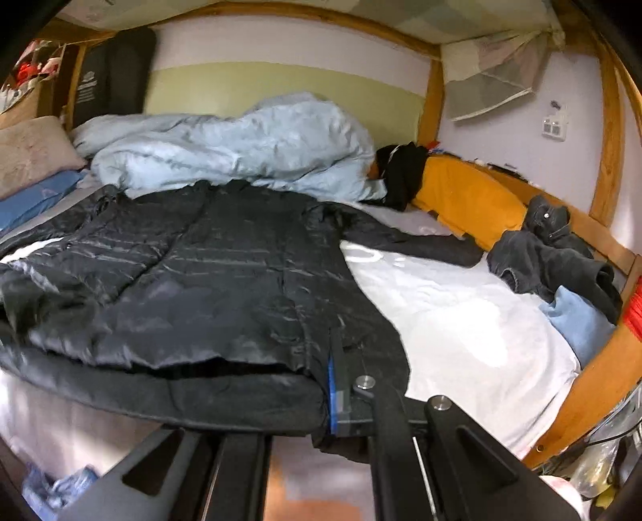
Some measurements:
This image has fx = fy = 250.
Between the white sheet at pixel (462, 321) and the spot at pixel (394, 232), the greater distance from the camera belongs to the spot at pixel (394, 232).
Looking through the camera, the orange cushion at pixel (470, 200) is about 639 mm away.
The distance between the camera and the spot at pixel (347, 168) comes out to 758 mm.
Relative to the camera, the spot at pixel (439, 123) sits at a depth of 1038 mm.
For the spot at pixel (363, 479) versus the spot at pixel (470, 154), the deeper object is the spot at pixel (470, 154).
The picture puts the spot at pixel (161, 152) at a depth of 608 mm.
